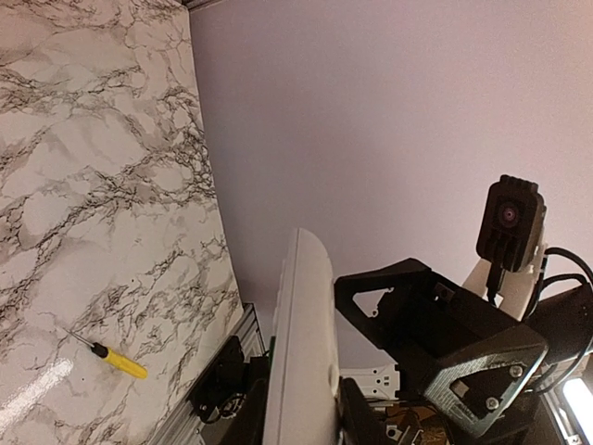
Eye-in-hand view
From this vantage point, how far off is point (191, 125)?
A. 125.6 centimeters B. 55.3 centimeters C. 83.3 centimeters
B
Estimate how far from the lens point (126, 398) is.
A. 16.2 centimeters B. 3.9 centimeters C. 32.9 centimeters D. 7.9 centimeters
C
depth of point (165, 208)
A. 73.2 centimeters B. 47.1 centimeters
B
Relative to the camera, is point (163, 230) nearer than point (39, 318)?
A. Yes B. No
B
